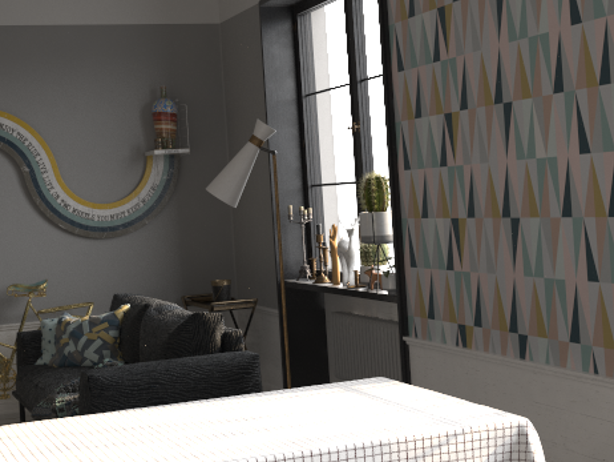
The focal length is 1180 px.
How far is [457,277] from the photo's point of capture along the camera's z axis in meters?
5.48

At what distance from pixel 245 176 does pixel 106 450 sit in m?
2.67

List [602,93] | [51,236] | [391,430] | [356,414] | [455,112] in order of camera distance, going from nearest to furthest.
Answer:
[391,430]
[356,414]
[602,93]
[455,112]
[51,236]

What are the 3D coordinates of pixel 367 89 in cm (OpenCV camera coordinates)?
(35, -82, 685)

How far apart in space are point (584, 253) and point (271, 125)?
11.3 feet

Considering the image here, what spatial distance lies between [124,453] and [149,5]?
601 cm

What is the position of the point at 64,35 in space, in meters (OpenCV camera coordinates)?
(-1.69, -1.36, 8.10)

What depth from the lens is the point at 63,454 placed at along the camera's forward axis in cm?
276

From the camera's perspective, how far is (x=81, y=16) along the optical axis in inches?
320

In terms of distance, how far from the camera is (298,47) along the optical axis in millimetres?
7636

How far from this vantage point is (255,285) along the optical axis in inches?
322

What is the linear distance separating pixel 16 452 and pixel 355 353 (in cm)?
439

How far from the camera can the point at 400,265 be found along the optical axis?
5.98m

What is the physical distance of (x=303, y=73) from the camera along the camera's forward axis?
763 centimetres

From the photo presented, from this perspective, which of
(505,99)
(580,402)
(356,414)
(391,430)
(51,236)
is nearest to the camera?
(391,430)

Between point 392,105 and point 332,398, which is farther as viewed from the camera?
point 392,105

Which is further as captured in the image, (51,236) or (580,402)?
(51,236)

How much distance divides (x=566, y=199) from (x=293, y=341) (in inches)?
133

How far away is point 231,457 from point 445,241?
10.1 feet

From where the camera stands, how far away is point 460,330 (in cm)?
550

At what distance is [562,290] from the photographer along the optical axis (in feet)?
15.4

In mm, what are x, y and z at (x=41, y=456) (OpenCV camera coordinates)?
(-619, 523, 2762)

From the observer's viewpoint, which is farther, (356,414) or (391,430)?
(356,414)
